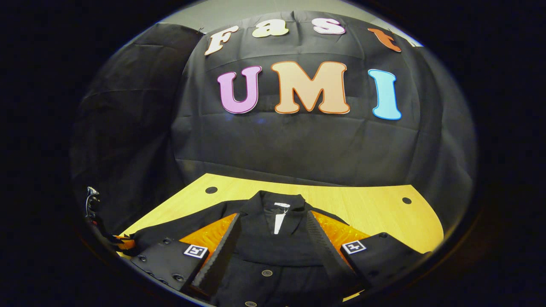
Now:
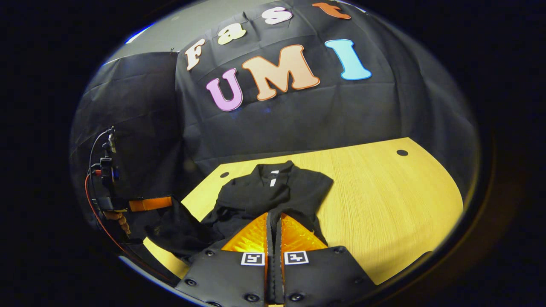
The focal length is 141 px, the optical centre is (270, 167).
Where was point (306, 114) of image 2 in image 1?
[322, 142]
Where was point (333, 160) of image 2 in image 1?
[344, 201]
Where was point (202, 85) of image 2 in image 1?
[213, 76]
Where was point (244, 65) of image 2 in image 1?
[273, 66]
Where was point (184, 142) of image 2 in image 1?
[170, 134]
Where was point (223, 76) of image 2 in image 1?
[243, 71]
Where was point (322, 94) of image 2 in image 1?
[347, 124]
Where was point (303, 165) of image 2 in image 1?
[312, 202]
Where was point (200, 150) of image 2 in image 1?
[185, 148]
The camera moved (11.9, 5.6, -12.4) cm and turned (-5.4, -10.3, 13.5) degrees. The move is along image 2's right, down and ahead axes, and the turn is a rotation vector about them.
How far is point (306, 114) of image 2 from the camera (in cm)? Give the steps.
Match in image 1: (322, 142)
Lens distortion: too large to triangulate
Estimated depth: about 67.9 cm
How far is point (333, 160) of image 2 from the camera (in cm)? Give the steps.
Match in image 1: (344, 201)
Lens distortion: too large to triangulate
Estimated depth: about 52.6 cm
